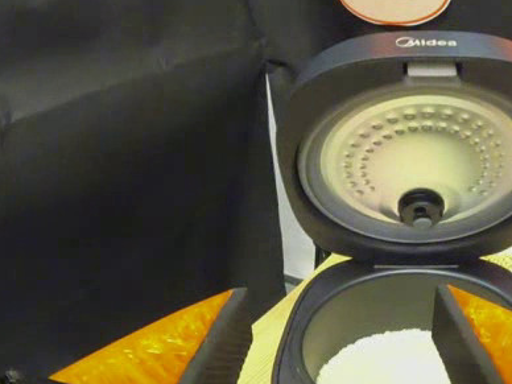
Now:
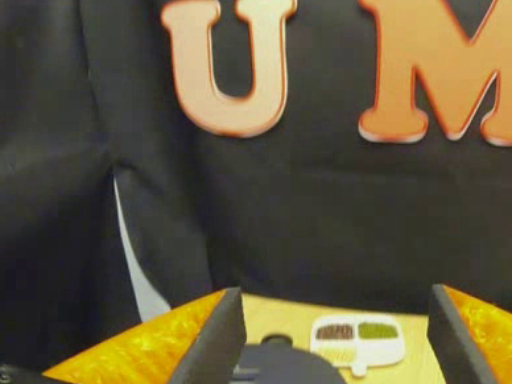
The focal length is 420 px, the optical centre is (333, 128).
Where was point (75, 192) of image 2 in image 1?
[229, 88]
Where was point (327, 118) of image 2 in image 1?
[497, 7]
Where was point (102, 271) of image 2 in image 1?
[248, 173]
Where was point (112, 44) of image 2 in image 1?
out of view
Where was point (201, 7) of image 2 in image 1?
out of view
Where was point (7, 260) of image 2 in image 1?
[154, 159]
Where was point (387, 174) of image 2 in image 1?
out of view
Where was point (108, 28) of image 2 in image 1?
out of view
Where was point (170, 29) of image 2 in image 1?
out of view
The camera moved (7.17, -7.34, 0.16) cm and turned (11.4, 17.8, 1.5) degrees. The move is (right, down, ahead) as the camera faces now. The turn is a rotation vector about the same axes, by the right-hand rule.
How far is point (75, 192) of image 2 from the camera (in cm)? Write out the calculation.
Match in image 1: (229, 88)
Lens distortion: too large to triangulate
Depth ~ 84.8 cm
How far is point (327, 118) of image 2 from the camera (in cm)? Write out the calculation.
Match in image 1: (497, 7)
Lens distortion: too large to triangulate
Depth ~ 75.4 cm
